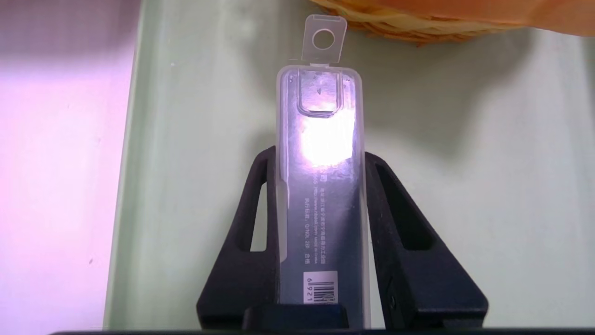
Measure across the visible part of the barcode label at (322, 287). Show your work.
Physical span ≈ 1.4 cm
Edge pixels: (303, 287), (337, 287)
Span in pixels = 337 - 303 = 34 px
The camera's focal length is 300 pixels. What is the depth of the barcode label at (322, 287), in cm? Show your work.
Distance = focal length * physical span / span in pixels = 300 * 1.4 / 34 = 12.4 cm
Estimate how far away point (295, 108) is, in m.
0.129
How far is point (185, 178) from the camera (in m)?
0.165
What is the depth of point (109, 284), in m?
0.151
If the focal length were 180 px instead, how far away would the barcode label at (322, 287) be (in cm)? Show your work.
Distance = focal length * physical span / span in pixels = 180 * 1.4 / 34 = 7.4 cm
